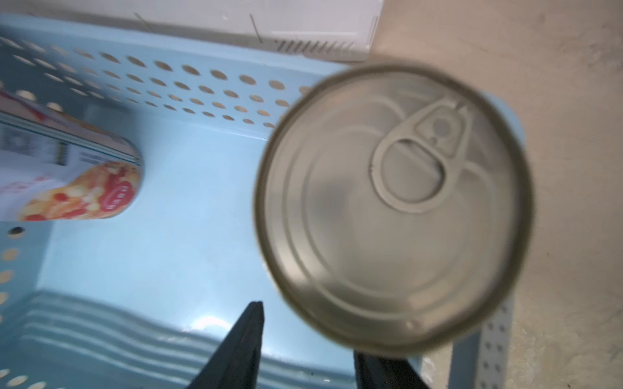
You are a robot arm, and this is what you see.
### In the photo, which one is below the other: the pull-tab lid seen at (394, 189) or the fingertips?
The fingertips.

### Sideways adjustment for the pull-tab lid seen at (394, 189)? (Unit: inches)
Right 1.0 inches.

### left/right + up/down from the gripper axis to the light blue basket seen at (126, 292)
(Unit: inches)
Left 5.6 inches, down 2.1 inches.

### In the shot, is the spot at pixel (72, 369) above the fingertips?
No.

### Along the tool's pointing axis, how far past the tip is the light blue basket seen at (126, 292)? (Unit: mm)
57 millimeters.

